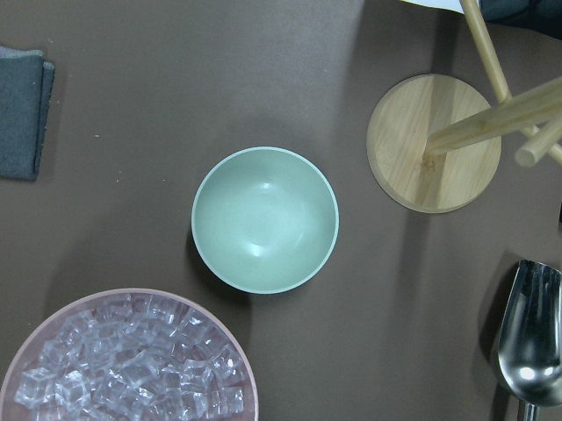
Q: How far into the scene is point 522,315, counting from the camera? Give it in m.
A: Roughly 0.427 meters.
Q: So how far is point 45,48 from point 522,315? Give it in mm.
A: roughly 564 millimeters
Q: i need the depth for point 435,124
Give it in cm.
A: The depth is 43.5 centimeters.
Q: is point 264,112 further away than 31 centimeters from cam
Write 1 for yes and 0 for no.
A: 1
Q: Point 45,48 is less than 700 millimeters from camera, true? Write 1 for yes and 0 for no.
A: 1
